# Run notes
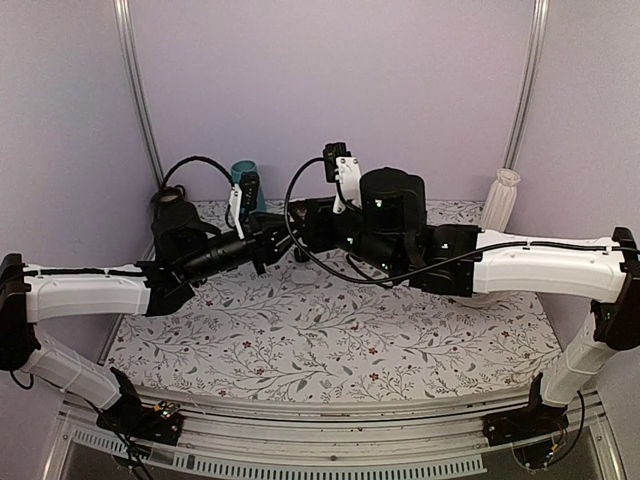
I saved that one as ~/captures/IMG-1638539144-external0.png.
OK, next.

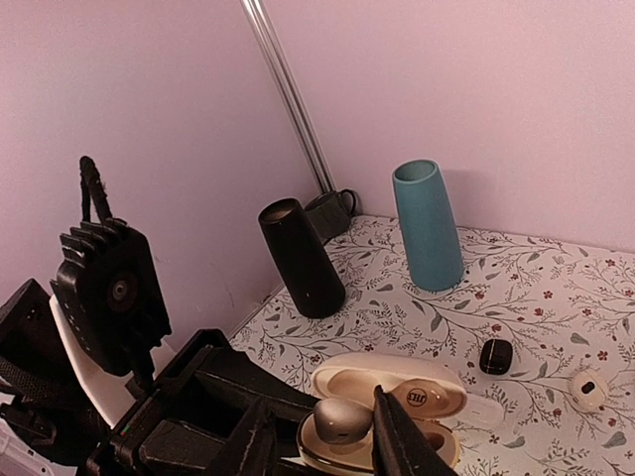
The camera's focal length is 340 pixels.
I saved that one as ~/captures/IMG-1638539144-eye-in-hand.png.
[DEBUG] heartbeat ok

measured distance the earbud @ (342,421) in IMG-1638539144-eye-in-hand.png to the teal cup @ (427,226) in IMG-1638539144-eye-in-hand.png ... 17 inches
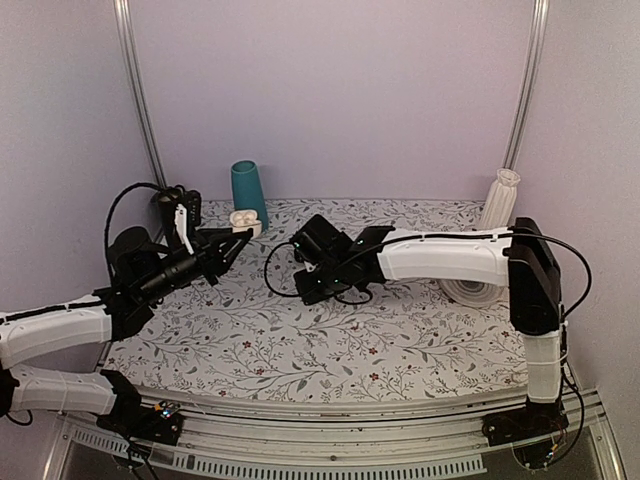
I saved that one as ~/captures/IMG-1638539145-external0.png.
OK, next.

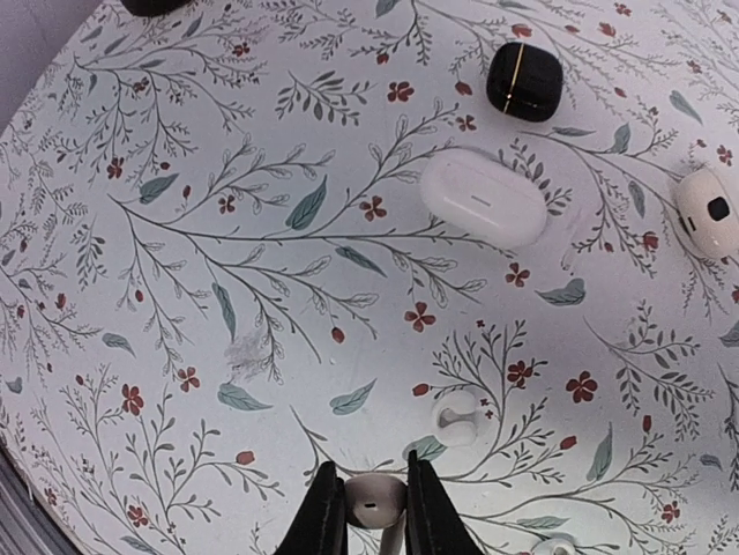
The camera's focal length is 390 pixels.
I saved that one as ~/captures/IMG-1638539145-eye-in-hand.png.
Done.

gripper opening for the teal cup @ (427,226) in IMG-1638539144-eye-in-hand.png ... 3 inches
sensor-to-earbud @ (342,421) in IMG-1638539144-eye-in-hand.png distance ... 4 inches
